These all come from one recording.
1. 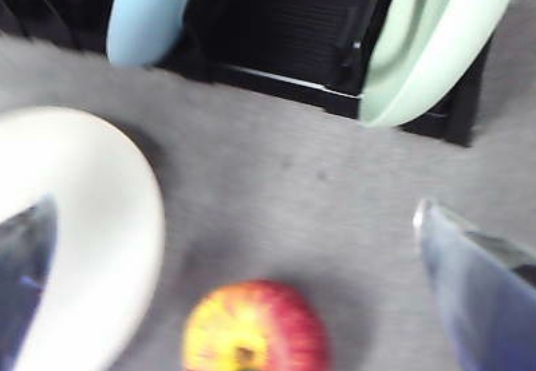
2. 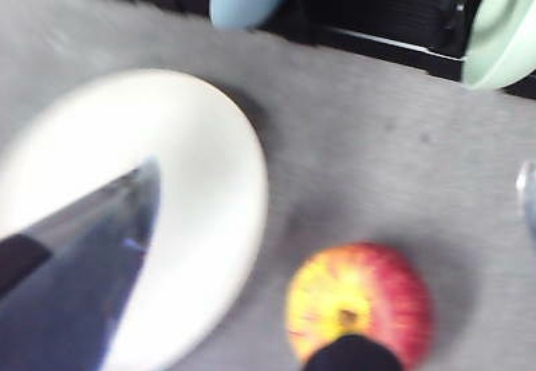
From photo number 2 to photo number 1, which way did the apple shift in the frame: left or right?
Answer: Left
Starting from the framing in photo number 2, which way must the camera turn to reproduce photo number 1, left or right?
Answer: Right
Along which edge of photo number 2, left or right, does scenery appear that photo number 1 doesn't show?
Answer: Left
